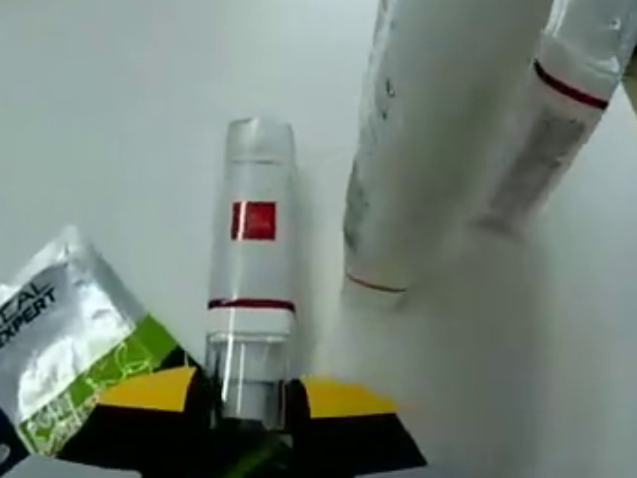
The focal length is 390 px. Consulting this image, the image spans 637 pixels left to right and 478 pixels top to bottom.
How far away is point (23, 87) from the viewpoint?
0.697ft

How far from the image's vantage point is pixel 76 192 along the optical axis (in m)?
0.168

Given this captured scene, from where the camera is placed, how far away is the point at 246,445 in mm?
119

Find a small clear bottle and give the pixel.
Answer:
(252, 259)

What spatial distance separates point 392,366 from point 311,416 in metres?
0.059

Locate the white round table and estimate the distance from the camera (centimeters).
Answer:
(52,74), 21.8 centimeters

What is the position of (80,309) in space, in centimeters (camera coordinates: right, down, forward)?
(-9.5, 3.1, 13.7)

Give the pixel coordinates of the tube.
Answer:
(458, 0)

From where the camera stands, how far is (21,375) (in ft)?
0.388

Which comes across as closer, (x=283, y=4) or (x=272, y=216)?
(x=272, y=216)

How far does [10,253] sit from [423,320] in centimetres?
19.2

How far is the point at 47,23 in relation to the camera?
26.3cm

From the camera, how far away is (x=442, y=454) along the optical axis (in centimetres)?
12.2

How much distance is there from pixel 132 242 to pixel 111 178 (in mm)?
42

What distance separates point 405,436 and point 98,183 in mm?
175

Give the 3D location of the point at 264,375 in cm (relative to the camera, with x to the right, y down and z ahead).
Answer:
(-1.5, 4.3, 11.8)

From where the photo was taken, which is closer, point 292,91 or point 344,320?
point 344,320

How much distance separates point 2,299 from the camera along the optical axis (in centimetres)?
13.5

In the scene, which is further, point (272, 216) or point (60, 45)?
point (60, 45)

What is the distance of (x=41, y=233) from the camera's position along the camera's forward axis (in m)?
0.156
